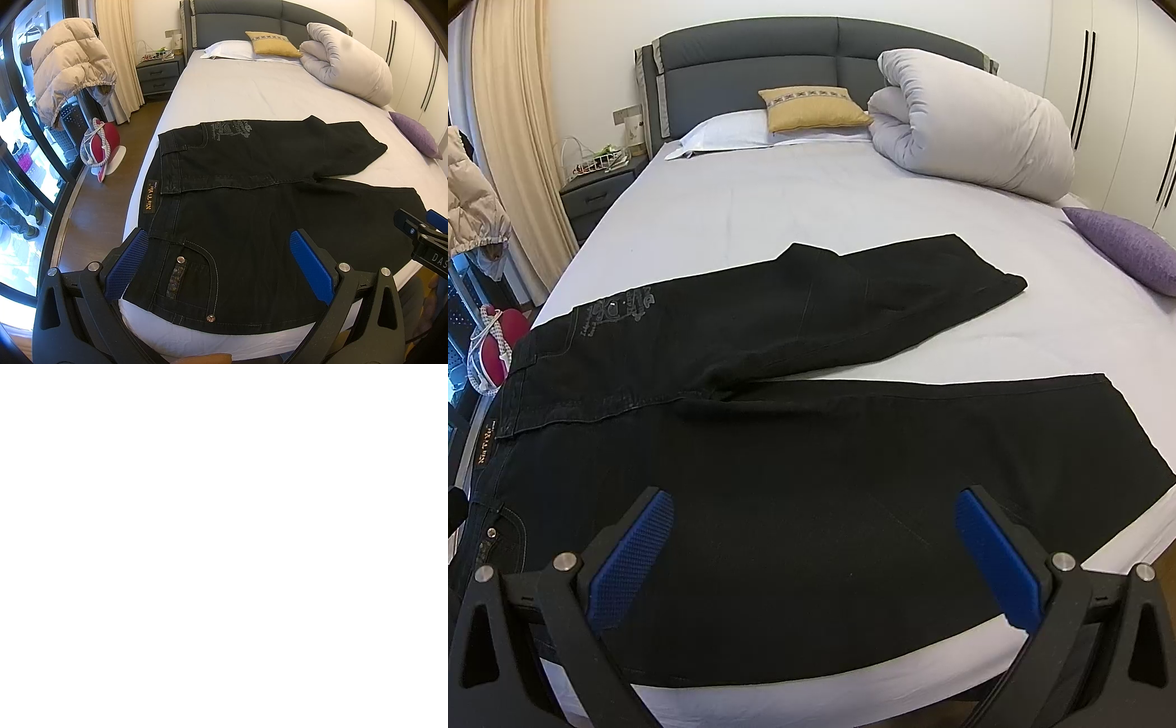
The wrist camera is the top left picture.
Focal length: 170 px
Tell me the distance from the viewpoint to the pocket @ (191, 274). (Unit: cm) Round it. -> ~21cm
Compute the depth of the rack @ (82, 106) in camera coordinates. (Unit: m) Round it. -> ~0.80m
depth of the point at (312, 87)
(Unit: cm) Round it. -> ~68cm
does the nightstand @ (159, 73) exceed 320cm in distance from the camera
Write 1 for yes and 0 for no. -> 0
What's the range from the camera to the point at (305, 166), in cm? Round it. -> ~31cm
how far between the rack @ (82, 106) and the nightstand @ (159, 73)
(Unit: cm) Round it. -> ~86cm
